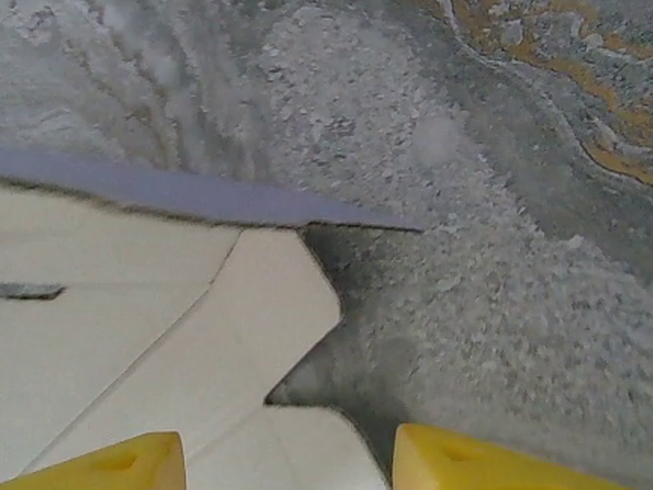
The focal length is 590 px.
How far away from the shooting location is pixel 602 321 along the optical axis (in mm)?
124

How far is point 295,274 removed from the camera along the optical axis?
0.545 ft

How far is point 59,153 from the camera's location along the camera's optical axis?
0.781 ft

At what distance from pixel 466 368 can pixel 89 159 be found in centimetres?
16.5

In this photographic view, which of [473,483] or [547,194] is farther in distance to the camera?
[547,194]

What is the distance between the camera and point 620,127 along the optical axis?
12.2cm

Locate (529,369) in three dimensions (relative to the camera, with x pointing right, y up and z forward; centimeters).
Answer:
(4.4, -2.7, 13.2)

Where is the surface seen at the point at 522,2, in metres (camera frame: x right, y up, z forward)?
(0.043, 0.054, 0.133)

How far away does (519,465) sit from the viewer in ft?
0.255

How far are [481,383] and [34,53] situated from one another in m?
0.232

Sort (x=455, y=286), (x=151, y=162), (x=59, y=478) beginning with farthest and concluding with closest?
(x=151, y=162)
(x=455, y=286)
(x=59, y=478)

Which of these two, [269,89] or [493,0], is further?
[269,89]

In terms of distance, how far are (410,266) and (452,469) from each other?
7.5cm

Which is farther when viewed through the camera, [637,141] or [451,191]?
[451,191]

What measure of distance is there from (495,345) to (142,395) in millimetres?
124

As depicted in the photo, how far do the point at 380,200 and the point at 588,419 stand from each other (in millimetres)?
68

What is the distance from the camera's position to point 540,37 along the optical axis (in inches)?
5.15

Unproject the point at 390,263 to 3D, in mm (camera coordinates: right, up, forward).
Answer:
(16, -5, 151)

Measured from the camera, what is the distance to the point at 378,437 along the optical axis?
153mm

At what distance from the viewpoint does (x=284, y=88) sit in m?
0.171

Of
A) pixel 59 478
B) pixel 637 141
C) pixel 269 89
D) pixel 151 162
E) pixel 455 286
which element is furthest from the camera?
pixel 151 162

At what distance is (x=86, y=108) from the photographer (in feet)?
0.746

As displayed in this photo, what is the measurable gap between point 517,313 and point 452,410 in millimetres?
28
